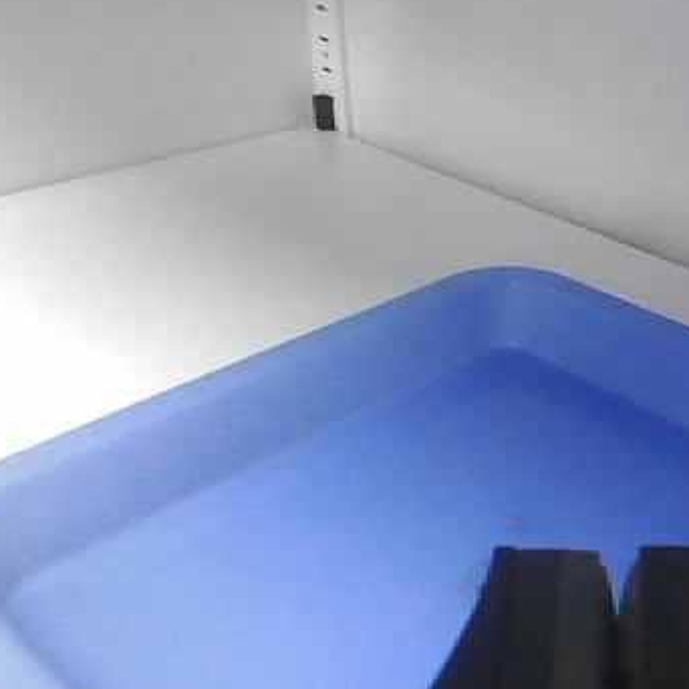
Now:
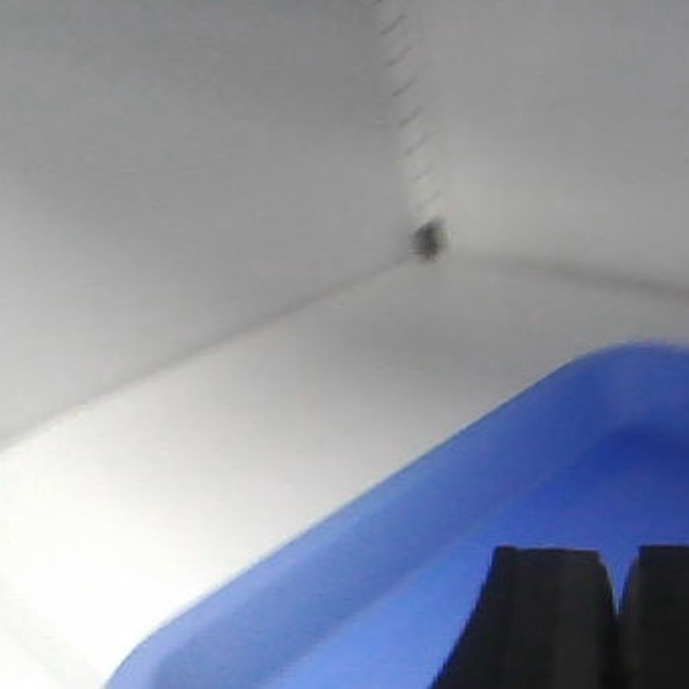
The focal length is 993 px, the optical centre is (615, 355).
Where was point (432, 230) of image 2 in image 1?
[325, 102]
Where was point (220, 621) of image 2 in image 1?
[23, 489]
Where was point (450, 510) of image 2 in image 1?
[303, 408]
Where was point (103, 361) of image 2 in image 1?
out of view
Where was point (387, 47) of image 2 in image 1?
out of view
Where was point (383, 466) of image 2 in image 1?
[234, 346]
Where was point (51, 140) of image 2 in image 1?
out of view
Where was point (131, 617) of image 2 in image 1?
out of view
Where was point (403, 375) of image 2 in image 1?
[270, 252]
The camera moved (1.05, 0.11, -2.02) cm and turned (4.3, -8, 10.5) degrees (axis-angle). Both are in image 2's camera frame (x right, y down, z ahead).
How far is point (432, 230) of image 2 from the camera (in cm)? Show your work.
Match in image 1: (325, 102)
Lens distortion: small
Without the rotation = (325, 102) rotated by (-4.3, 8, -10.5) degrees = (441, 228)
Disparity in x = 441 - 432 = 9 px, too small to triangulate
Depth by eye ≈ 73.5 cm
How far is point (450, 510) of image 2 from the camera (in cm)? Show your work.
Match in image 1: (303, 408)
Lens distortion: small
Without the rotation = (303, 408) rotated by (-4.3, 8, -10.5) degrees = (468, 522)
Disparity in x = 468 - 450 = 18 px
Pixels from centre = 468 - 615 = -147 px
Depth = (focal length × move right - pixels from centre × move ahead) / disparity = (993 × 1.05 - (-147) × (-2.02)) / 18 = (1042.65 - 296.94) / 18 = 745.71 / 18 = 41.4 cm
